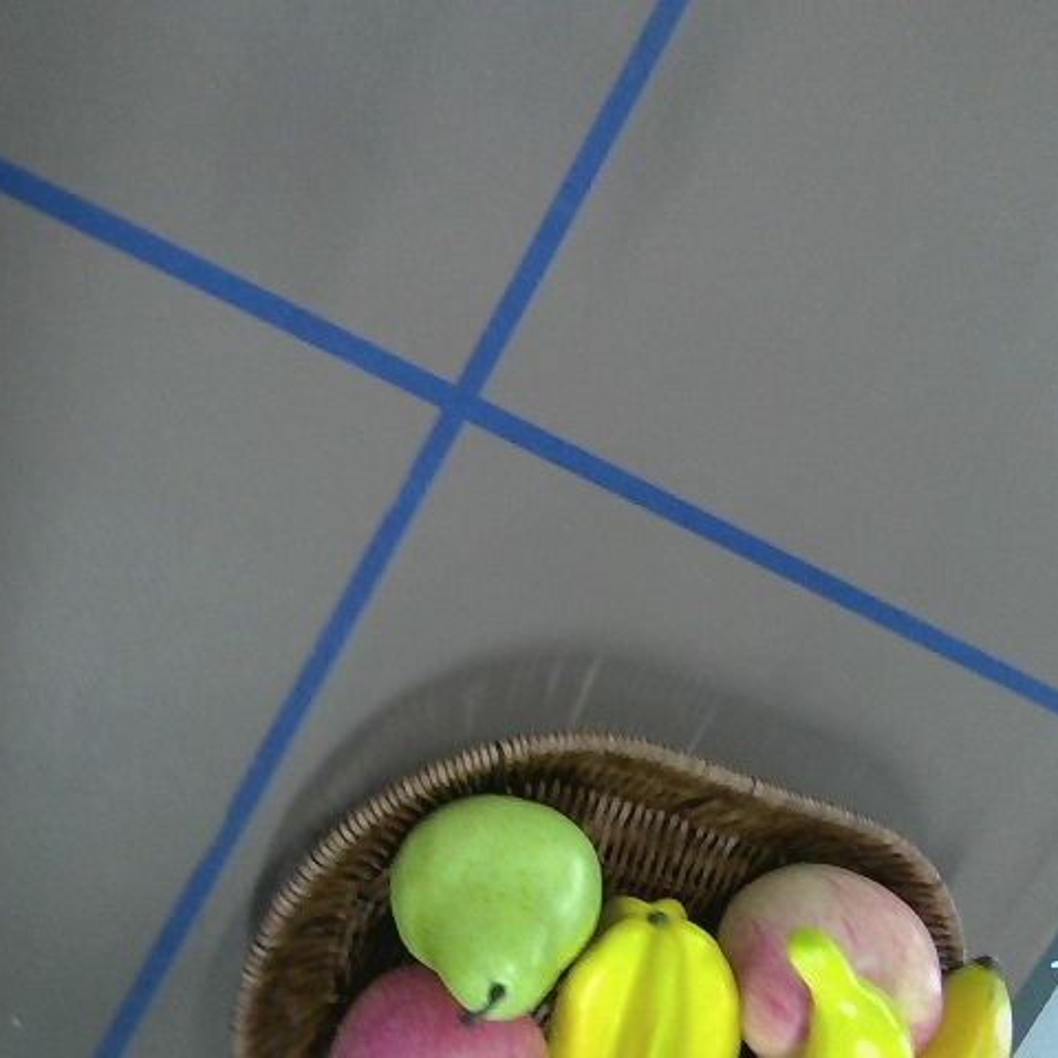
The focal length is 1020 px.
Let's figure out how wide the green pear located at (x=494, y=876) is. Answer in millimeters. ~71 mm.
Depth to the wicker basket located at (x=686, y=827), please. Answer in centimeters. ~42.4 cm.
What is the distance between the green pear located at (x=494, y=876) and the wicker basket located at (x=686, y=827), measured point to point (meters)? ~0.110 m.
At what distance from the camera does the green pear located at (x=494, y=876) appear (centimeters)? ~35.3 cm.
